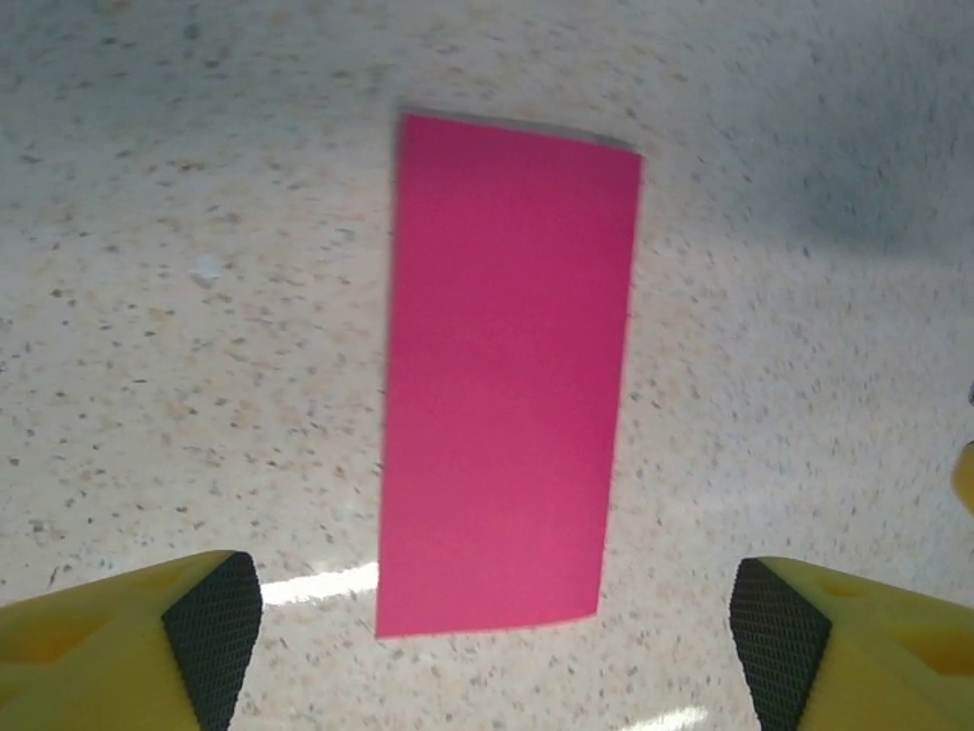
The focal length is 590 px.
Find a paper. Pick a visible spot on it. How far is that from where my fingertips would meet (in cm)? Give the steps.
Where the fingertips would meet: pixel (494, 582), depth: about 9.3 cm
Paper: pixel (507, 373), depth: about 22.8 cm
Ahead = object depth - fingertip depth = 22.8 - 9.3 = 13.5 cm
Right of the fingertips: about 0.7 cm
Down from the fingertips: about -3.1 cm
Distance = sqrt(ahead^2 + right^2 + down^2) = sqrt(13.5^2 + 0.7^2 + (-3.1)^2) = 13.9 cm
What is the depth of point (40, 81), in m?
0.163
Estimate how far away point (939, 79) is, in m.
0.289
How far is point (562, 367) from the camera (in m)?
0.236
